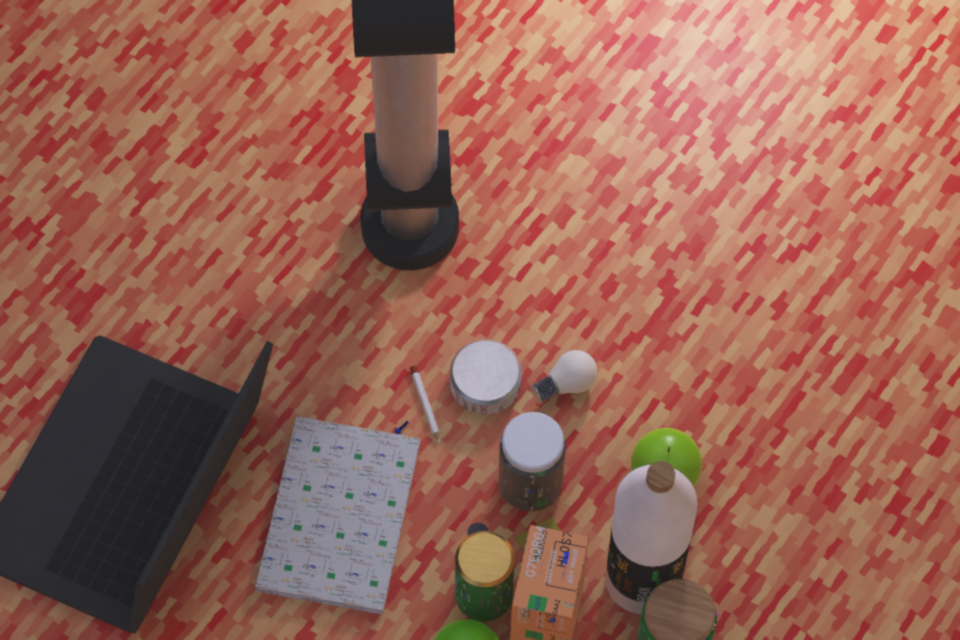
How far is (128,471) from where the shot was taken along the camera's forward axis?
3.186 metres

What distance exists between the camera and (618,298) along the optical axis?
330.1 cm

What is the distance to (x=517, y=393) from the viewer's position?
10.601 ft

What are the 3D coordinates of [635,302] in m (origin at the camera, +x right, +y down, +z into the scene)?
(0.187, -0.021, 3.299)

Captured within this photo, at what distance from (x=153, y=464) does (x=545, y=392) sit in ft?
1.524

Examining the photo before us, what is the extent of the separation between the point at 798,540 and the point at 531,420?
1.147 feet

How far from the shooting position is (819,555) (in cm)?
315.9

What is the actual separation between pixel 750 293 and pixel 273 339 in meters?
0.576

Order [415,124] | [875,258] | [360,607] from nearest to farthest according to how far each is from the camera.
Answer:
[415,124] → [360,607] → [875,258]

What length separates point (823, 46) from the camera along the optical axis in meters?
3.456

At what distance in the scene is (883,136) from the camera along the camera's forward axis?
3400 millimetres

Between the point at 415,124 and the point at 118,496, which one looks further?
the point at 118,496

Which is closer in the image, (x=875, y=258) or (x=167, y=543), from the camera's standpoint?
(x=167, y=543)

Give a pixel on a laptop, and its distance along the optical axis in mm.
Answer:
(120, 480), 3182 mm

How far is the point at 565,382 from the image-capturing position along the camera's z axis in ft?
10.531

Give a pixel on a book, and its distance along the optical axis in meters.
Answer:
[338,515], 3.162 meters

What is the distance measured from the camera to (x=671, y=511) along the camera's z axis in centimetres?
289.7

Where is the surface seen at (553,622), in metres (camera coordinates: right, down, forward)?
(0.080, 0.328, 2.970)

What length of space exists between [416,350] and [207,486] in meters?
0.325
